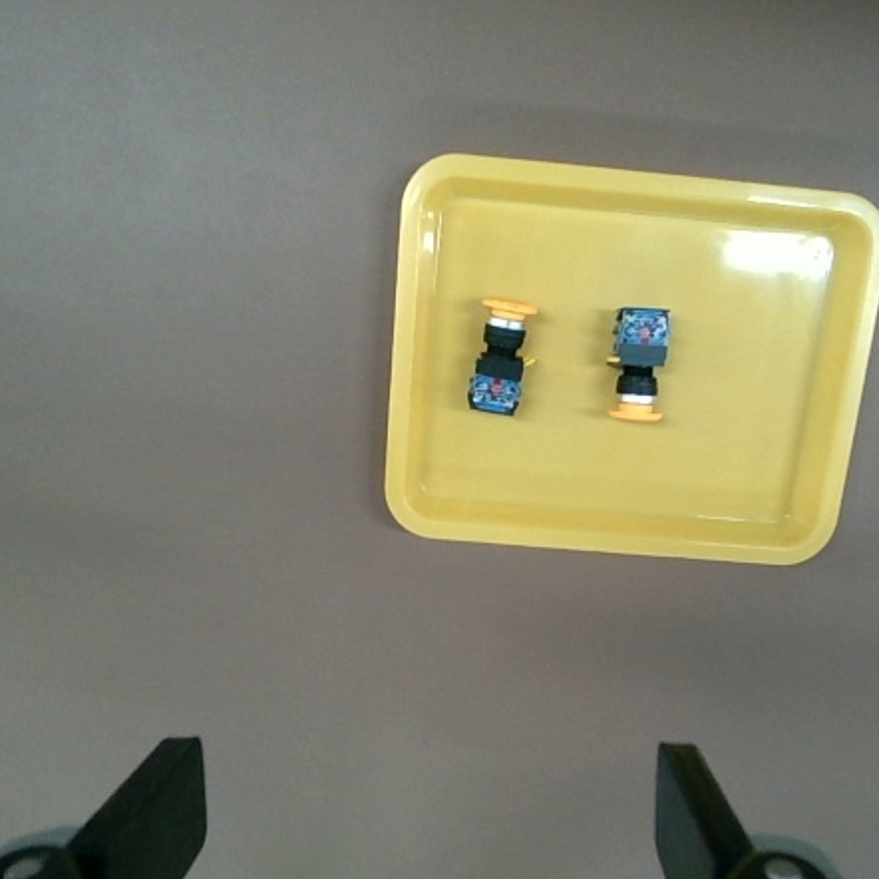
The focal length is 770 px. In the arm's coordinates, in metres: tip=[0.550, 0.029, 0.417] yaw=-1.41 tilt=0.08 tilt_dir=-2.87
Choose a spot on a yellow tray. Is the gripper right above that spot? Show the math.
Yellow tray: pixel (426, 398)
Going straight down, the gripper lands at: (462, 449)
Offset right in the image: about -0.025 m
Offset up in the image: about 0.039 m
Image right, in the arm's axes = (cos(yaw), sin(yaw)) = (cos(-1.41), sin(-1.41)) = (0.160, -0.987)
Image up, in the arm's axes = (-sin(yaw), cos(yaw)) = (0.987, 0.160)
Move = offset right * image right + offset up * image up = -0.025 * (0.160, -0.987) + 0.039 * (0.987, 0.160) = (0.034, 0.031) m
Goal = tip + move = (0.550, 0.029) + (0.034, 0.031) = (0.584, 0.060) m
Distance to move = sqrt(0.034^2 + 0.031^2) = 0.046 m
Lined up (within 0.02 m)? 0.046 >= 0.02, so no
